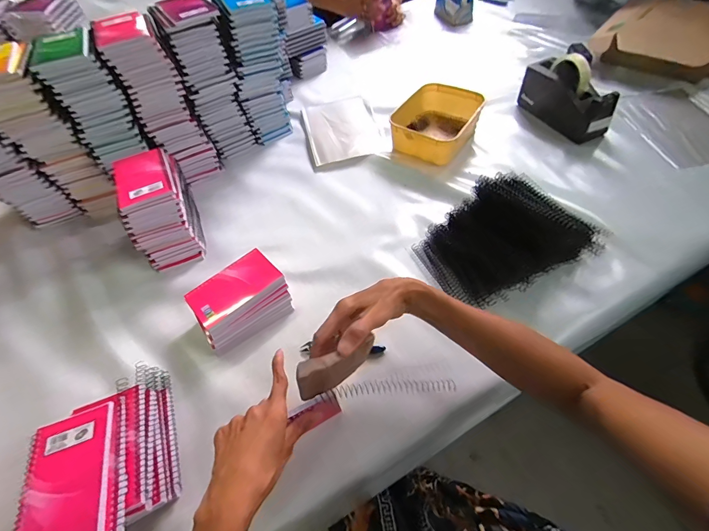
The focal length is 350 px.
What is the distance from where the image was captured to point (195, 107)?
0.707m

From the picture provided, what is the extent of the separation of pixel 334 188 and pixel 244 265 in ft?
0.889

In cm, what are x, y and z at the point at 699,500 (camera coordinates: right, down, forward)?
(26.2, 17.8, 26.5)

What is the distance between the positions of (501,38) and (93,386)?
1384 millimetres

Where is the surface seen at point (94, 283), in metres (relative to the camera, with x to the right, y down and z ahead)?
(-0.466, 0.033, 0.616)

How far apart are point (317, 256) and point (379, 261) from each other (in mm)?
110

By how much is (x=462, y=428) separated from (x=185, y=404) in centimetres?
37.6

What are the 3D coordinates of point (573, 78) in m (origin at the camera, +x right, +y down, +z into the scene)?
(0.455, -0.388, 0.714)

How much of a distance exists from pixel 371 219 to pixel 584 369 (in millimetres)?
413

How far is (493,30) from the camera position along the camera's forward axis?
1135mm

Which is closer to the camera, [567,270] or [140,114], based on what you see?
[567,270]

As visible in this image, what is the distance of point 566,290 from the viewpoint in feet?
1.750

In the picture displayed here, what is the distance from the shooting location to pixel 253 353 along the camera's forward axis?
52.0cm

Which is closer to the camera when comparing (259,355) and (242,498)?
(242,498)

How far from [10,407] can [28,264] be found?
0.293m

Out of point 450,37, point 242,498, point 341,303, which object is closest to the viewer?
point 242,498

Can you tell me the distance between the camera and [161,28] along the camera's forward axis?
1.975 feet

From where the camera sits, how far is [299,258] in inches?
24.31

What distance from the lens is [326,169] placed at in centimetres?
75.6

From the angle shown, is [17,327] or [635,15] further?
[635,15]

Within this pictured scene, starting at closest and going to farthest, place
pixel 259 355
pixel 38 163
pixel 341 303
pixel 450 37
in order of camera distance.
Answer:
pixel 341 303 < pixel 259 355 < pixel 38 163 < pixel 450 37

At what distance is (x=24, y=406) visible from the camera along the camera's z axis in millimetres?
493

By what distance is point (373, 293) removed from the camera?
0.396 metres
